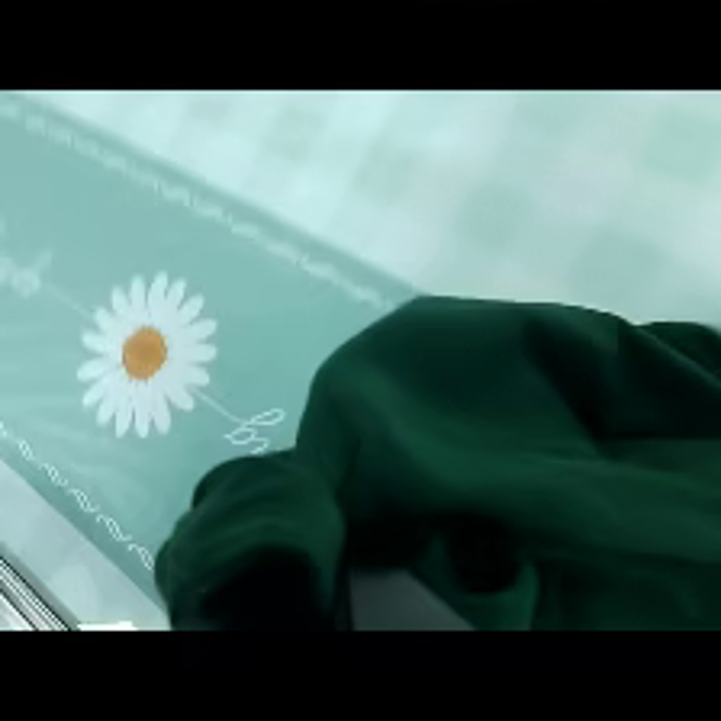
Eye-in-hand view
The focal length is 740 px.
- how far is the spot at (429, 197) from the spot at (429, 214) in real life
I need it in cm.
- About 1.1 cm.
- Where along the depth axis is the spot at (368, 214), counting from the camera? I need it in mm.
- It's about 478 mm away.
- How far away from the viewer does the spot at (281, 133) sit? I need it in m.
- Close to 0.526 m.
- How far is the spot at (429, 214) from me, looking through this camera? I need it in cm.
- 45.7 cm or so.
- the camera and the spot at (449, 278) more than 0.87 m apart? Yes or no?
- No
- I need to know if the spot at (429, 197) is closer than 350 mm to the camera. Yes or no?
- No
